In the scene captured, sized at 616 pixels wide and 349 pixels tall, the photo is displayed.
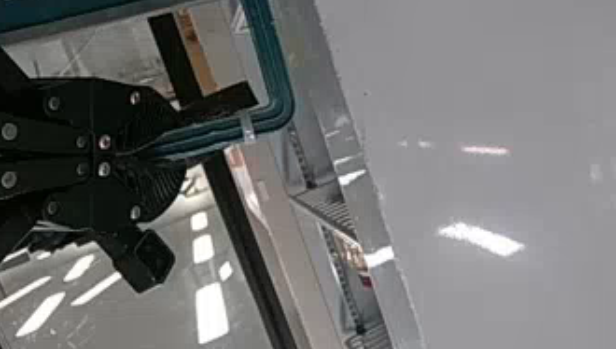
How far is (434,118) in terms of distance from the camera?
0.567 feet

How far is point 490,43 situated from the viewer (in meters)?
0.18

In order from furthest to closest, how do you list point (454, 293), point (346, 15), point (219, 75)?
point (219, 75) > point (454, 293) > point (346, 15)

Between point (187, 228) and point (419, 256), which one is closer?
point (419, 256)

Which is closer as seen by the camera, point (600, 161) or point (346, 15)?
point (346, 15)

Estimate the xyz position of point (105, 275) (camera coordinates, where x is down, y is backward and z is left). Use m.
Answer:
(0.187, -0.761, 0.376)

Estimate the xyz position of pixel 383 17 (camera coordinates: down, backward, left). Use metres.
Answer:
(-0.064, -0.162, -0.031)

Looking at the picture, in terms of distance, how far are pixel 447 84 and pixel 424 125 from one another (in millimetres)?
21

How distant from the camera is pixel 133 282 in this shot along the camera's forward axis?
40.0 centimetres

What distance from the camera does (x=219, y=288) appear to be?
2.519 ft

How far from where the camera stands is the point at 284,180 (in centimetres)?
68.2

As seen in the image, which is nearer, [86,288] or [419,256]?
[419,256]

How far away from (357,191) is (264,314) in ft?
1.88

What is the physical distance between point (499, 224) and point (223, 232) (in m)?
0.61

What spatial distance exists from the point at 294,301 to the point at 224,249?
0.16m

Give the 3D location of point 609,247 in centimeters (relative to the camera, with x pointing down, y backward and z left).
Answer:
(3.8, -20.9, -15.7)

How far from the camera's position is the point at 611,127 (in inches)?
7.88

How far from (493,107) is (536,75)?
2.8 cm

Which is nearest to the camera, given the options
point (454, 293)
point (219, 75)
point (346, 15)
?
point (346, 15)

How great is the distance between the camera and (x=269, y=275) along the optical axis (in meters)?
0.71

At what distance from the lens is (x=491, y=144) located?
0.18 meters

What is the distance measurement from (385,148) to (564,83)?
0.324 ft

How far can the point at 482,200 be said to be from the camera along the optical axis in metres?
0.18
